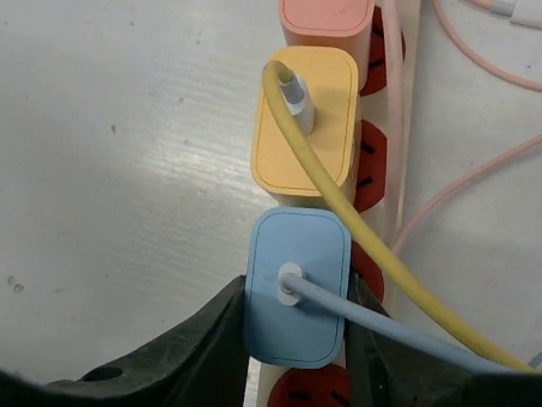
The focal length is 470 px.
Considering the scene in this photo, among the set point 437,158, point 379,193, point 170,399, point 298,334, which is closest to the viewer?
point 170,399

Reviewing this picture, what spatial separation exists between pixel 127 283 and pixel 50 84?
0.10m

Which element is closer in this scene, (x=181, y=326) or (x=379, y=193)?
(x=181, y=326)

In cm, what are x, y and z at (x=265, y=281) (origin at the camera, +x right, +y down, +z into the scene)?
(-0.1, 2.1, 12.8)

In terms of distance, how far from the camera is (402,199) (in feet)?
0.63

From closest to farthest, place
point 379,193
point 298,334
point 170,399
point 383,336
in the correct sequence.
point 170,399, point 383,336, point 298,334, point 379,193

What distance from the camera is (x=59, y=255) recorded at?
0.724 ft

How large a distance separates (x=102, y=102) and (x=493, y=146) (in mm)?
177

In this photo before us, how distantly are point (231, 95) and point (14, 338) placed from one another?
0.15m

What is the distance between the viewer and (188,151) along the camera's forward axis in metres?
0.22

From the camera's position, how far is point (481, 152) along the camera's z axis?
0.19m

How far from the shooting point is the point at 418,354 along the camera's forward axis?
83 millimetres

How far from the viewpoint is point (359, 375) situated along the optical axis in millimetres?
101

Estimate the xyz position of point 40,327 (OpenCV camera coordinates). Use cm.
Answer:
(-10.3, 5.6, 21.7)

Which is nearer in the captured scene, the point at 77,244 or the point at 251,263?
the point at 251,263

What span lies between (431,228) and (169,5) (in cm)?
15.8

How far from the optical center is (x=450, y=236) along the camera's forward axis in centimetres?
18.8

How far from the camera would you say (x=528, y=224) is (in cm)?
18.2

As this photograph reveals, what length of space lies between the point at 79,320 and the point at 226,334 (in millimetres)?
132

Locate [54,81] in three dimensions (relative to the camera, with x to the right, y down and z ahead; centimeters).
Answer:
(-10.2, -5.7, 23.5)

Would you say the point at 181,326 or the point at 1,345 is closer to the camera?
the point at 181,326

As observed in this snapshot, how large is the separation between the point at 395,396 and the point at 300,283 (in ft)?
0.19

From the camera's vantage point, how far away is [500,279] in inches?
7.13
